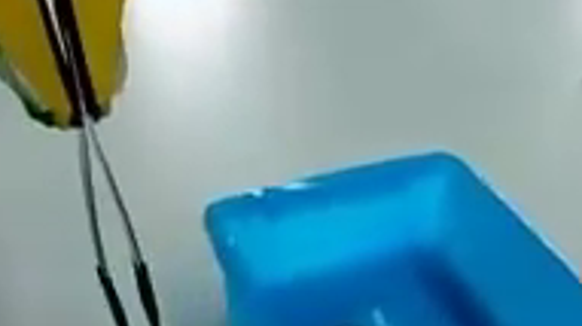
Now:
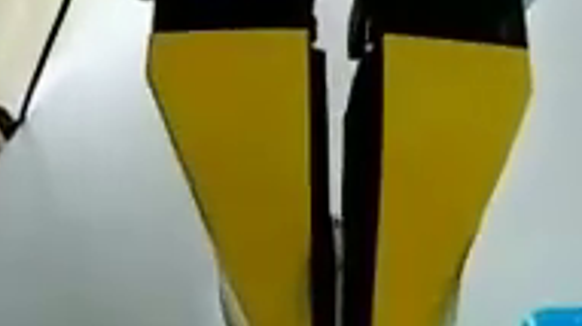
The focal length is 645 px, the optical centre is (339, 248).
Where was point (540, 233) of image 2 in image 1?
[245, 162]
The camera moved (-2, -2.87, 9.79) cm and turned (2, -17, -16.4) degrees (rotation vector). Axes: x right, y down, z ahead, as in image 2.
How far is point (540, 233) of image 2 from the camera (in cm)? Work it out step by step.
Match in image 1: (245, 162)
Lens distortion: too large to triangulate
Depth ~ 27.8 cm
